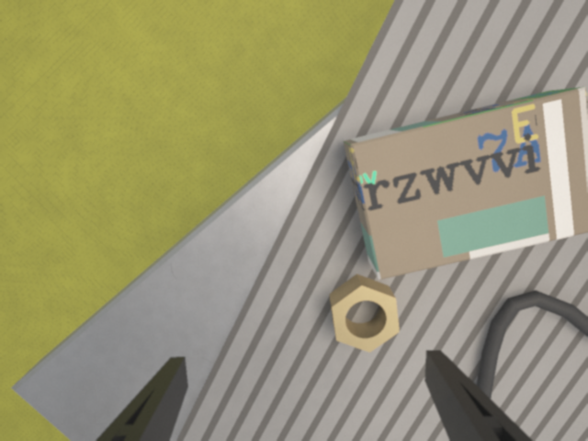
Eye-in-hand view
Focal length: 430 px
Across and up/down, how far is the box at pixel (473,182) from where the TCP is pointing? Spell it out. -> right: six centimetres, up: four centimetres
Across and up/down, how far is the spot at pixel (220,397) from where the TCP is pointing? Spell it out. -> left: four centimetres, down: six centimetres
Estimate the left/right move needed to align the gripper with the nut. Spell it out. -> right: three centimetres
Can you confirm the spot at pixel (217,356) lies to the right of the end effector? Answer yes or no. -> no
